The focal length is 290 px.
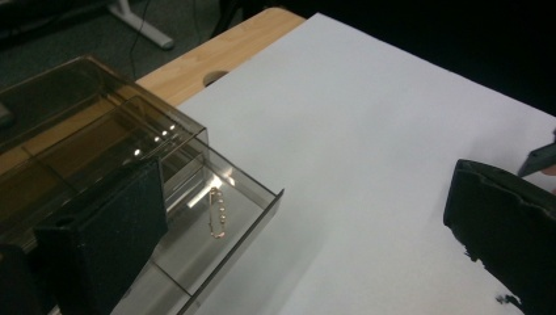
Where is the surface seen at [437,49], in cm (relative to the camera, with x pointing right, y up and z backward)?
(39.2, 26.7, -69.6)

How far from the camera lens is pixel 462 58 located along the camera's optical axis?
2.198 ft

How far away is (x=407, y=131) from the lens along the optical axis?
36.7 centimetres

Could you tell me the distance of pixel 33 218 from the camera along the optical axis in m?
0.246

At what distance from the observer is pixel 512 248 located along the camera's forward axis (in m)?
0.066

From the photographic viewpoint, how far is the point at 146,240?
3.08 inches

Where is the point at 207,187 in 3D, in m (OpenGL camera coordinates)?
(-0.061, -0.025, -0.248)

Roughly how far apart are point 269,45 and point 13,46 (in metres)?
1.644

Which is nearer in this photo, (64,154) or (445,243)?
(64,154)

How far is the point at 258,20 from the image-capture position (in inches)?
20.93

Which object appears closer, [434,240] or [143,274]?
[143,274]

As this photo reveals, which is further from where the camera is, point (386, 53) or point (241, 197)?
point (386, 53)

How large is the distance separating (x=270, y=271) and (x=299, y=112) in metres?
0.201

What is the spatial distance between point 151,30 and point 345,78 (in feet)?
4.948

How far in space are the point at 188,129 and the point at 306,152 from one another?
0.163 m

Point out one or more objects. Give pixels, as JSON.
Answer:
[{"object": "thin gold chain", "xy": [217, 213]}]

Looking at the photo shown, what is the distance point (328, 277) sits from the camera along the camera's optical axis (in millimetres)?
247

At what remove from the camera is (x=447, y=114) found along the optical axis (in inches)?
15.57
